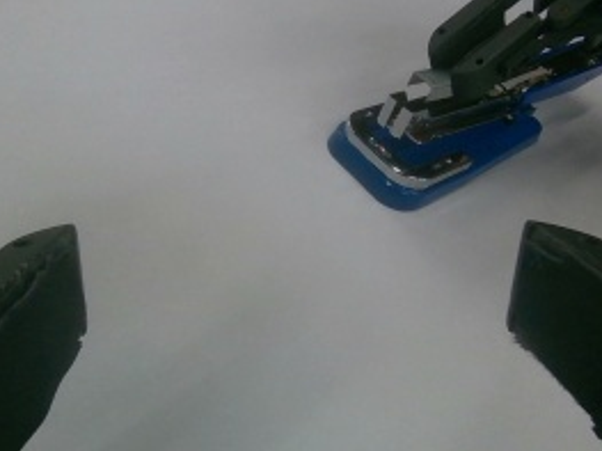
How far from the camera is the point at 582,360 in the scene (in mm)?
80

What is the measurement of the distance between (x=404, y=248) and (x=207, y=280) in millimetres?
89

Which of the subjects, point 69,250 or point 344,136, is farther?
point 344,136

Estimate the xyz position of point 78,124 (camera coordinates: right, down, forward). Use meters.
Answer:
(-0.102, -0.046, 0.217)

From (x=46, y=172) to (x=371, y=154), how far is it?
5.62 inches

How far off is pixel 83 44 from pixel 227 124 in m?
0.095

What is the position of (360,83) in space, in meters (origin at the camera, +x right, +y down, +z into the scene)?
(0.035, -0.086, 0.303)

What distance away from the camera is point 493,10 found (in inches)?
8.81

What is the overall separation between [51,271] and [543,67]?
30.6 centimetres

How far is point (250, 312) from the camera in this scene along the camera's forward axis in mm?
179

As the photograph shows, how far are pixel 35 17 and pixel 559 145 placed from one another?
316 mm

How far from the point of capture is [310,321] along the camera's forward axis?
0.603 ft

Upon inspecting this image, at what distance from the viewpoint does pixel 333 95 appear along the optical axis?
0.945 ft

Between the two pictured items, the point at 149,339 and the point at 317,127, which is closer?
the point at 149,339

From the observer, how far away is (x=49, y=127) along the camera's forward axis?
211 millimetres

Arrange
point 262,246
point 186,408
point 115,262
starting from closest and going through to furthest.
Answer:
point 186,408, point 115,262, point 262,246

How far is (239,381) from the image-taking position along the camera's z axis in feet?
0.528

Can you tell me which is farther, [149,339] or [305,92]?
[305,92]

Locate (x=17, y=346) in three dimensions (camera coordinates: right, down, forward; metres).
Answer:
(-0.040, 0.017, 0.066)

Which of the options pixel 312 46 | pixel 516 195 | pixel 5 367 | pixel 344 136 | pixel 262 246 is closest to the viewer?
pixel 5 367

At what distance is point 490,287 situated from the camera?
0.725 feet

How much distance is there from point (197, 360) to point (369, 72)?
22.2cm

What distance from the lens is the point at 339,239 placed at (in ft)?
0.705
